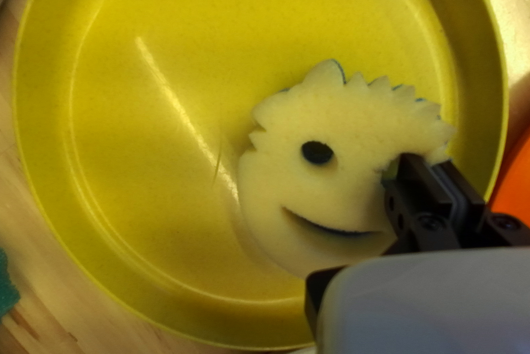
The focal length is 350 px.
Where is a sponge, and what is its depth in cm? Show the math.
Position in the image: (282, 171)
Endpoints: (270, 257), (387, 77)
Span in the image = sqrt((387 - 270)^2 + (257 - 77)^2) = 215 px
True span ≈ 9.8 cm
Depth = focal length * true span / span in the image = 350 * 9.8 / 215 = 16.0 cm
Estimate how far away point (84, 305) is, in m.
0.24
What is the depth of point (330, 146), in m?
0.15
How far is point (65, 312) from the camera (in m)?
0.24
